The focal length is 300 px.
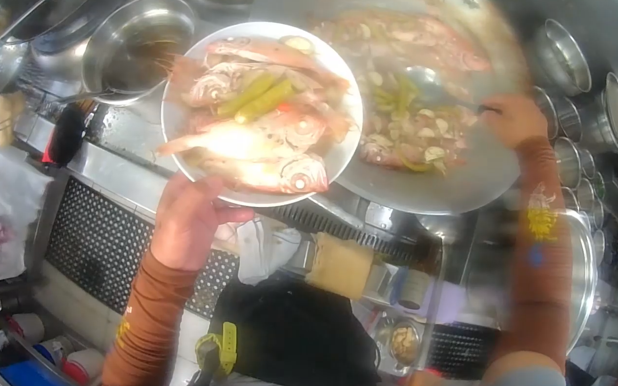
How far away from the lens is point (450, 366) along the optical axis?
1469 mm

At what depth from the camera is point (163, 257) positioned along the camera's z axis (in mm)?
255

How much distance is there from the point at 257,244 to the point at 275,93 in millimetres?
317

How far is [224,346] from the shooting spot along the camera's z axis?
31.4 centimetres

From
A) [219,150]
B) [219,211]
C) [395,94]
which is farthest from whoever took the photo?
[395,94]

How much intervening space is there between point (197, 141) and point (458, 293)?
0.645 metres

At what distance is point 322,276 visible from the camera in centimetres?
56.7

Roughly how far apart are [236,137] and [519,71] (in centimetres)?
59.6

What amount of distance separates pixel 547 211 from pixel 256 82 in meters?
0.374

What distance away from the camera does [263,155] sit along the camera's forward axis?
11.86 inches

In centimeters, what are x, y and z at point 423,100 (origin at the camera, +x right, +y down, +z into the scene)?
(20.9, -17.3, 50.6)

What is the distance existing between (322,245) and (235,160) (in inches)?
12.23

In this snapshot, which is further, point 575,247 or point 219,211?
point 575,247

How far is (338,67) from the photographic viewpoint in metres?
0.345

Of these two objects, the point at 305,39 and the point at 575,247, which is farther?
the point at 575,247

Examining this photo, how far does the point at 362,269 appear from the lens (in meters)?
0.572

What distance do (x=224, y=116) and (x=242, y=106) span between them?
0.021 metres

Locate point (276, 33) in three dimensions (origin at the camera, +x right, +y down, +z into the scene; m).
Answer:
(-0.046, -0.208, 0.349)

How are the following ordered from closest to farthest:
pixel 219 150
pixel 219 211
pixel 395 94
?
1. pixel 219 150
2. pixel 219 211
3. pixel 395 94

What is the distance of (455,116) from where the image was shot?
0.517m

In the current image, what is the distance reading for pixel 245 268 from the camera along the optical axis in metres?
0.529

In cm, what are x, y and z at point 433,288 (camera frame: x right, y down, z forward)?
(26.8, 20.9, 58.7)
